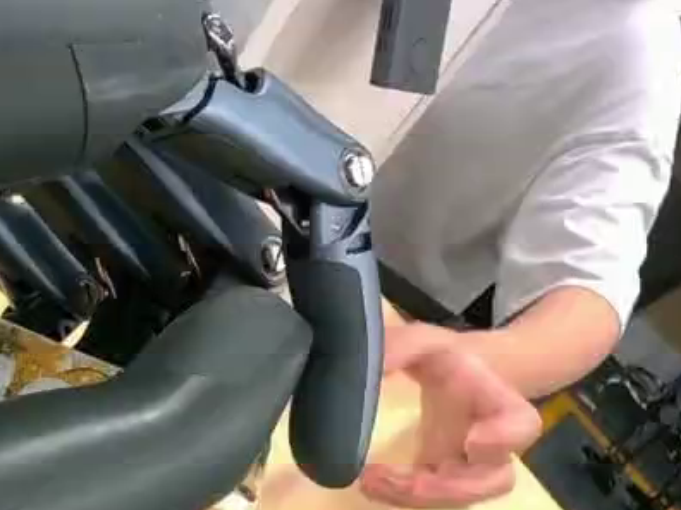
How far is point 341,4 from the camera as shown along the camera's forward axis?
1.347ft

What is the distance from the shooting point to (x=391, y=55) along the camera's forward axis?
1.254 feet

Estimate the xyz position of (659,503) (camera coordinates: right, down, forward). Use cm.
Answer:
(76.6, 60.0, 175.4)

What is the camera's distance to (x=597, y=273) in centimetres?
57.0

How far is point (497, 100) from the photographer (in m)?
0.670

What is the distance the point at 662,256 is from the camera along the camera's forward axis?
0.862 metres

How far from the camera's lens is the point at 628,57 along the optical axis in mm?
633

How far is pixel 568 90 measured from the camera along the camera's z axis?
2.120 ft

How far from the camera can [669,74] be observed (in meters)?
0.648

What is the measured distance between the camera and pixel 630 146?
62.0 centimetres
